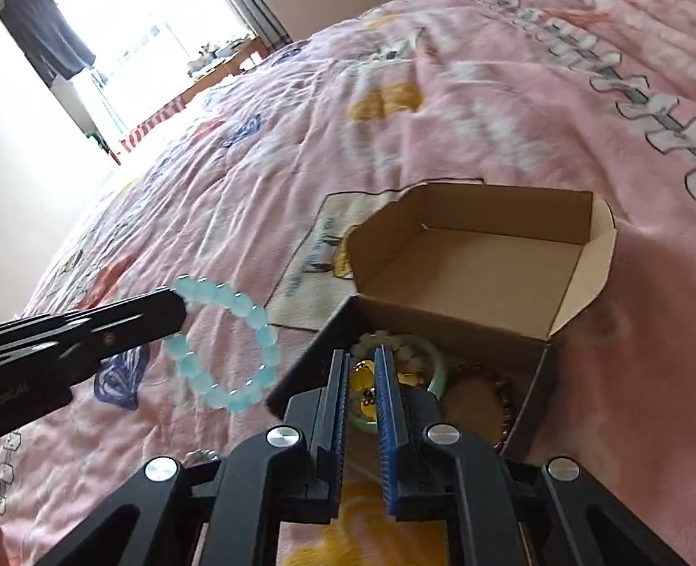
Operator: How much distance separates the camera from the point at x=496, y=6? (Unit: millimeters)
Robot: approx. 637 millimeters
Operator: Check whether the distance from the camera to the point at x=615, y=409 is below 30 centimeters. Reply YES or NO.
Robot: YES
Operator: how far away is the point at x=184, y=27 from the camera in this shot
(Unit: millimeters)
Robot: approx. 2214 millimeters
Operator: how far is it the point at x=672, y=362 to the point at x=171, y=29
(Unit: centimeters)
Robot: approx. 315.1 centimeters
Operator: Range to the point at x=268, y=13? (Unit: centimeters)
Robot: approx. 198.9 centimeters
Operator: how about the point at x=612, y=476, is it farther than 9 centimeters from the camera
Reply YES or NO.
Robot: YES
